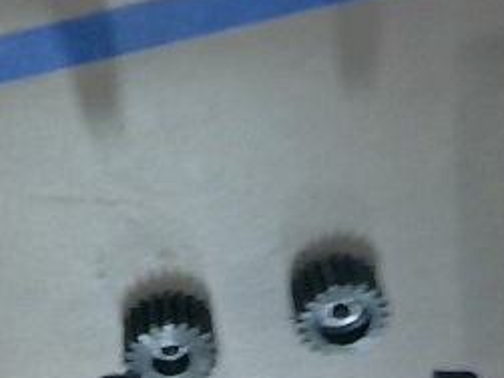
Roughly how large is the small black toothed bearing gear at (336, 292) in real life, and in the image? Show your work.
Real size ~ 2.2 cm
Endpoints: (329, 255), (348, 350)
Size in pixels = sqrt((348 - 329)**2 + (350 - 255)**2) = 97 px
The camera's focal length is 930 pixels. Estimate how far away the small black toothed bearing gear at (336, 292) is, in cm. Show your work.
Depth = focal length * real size / size in pixels = 930 * 2.2 / 97 = 21.1 cm
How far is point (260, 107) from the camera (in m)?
0.20
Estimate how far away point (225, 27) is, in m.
0.18
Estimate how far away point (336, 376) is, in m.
0.23
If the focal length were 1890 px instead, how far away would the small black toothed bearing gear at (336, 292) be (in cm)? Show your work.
Depth = focal length * real size / size in pixels = 1890 * 2.2 / 97 = 42.9 cm
